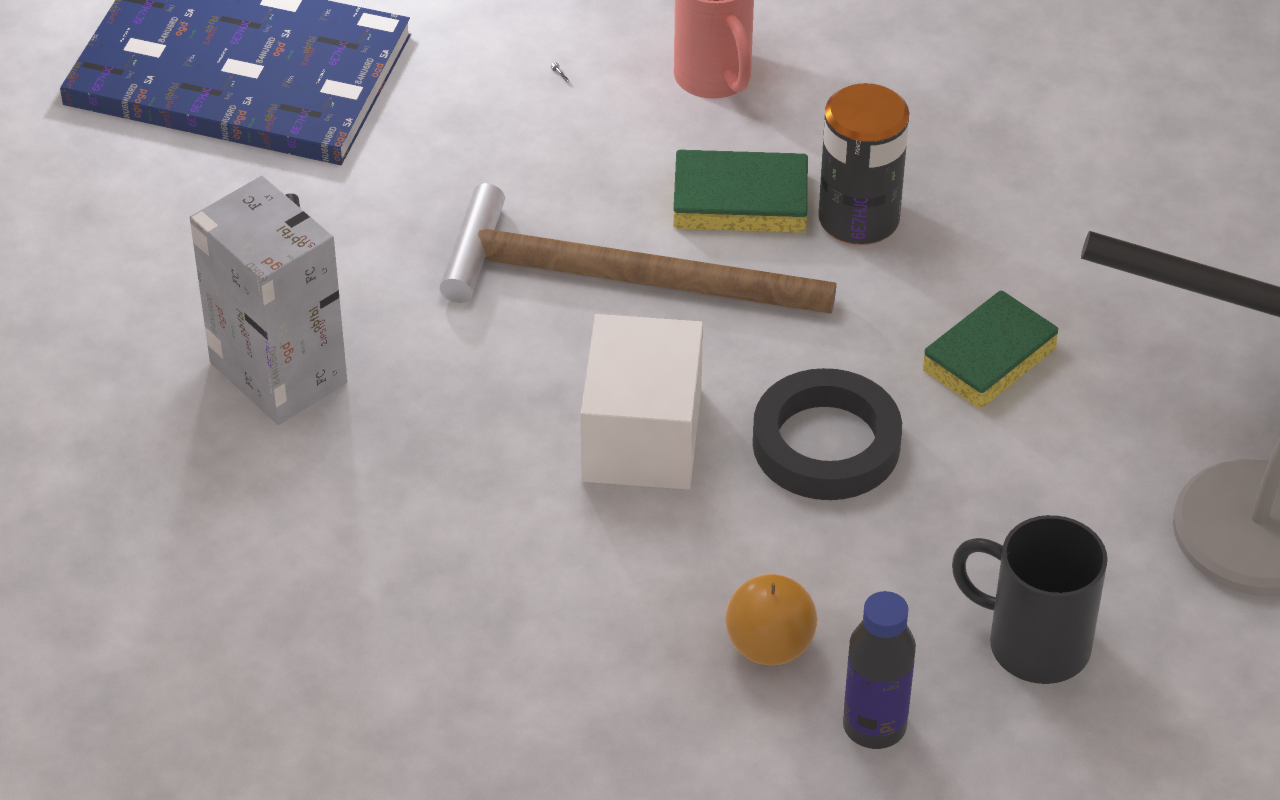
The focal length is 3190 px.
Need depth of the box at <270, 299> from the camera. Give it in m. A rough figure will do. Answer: 2.3
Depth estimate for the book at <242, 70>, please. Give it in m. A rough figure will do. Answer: 2.7
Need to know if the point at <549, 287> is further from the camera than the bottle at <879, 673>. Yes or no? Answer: Yes
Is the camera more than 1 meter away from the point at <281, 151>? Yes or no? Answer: Yes
